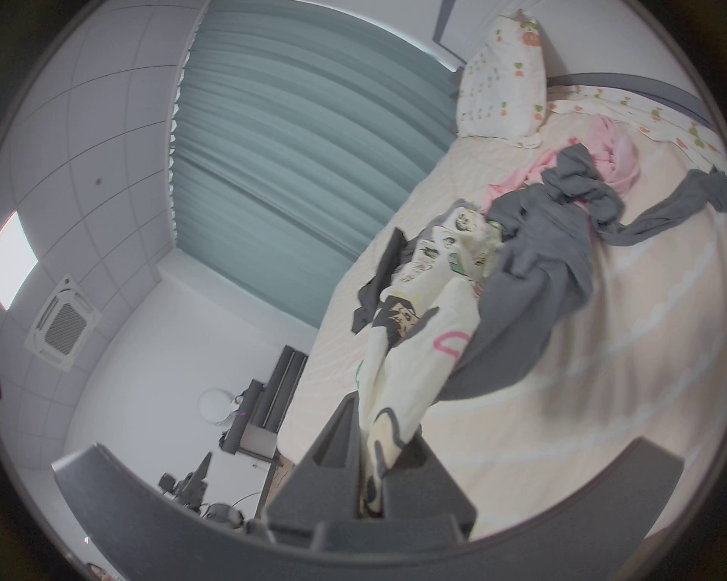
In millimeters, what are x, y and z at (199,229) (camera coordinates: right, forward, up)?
(-2157, 2053, 815)

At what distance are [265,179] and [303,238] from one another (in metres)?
0.680

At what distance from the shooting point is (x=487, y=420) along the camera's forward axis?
20.2 centimetres

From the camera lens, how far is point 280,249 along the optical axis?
2069mm

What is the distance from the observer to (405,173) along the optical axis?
1.323 m

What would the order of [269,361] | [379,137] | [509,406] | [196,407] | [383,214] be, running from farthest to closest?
[269,361] → [196,407] → [383,214] → [379,137] → [509,406]

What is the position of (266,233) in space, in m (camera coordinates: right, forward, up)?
(-1.034, 1.940, 0.621)

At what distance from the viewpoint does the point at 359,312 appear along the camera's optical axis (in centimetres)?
76.9

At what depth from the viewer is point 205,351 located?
2.275 metres

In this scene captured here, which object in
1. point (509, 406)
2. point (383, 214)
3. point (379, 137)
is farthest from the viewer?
point (383, 214)

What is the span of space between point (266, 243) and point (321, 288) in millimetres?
832

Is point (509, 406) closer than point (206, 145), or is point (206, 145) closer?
point (509, 406)

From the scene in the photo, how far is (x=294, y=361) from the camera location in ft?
8.676

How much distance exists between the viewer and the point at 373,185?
1.433 m

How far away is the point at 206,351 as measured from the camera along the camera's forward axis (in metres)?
2.282

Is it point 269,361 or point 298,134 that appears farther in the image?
point 269,361

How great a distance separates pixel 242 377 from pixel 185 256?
6.881 ft

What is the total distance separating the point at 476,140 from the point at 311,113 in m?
1.184

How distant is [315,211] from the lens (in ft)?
5.522

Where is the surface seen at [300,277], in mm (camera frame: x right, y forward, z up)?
(-760, 2314, 171)

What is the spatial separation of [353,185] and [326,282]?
1.172 metres

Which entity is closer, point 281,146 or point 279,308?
point 281,146

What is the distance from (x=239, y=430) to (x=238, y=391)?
61.1 centimetres
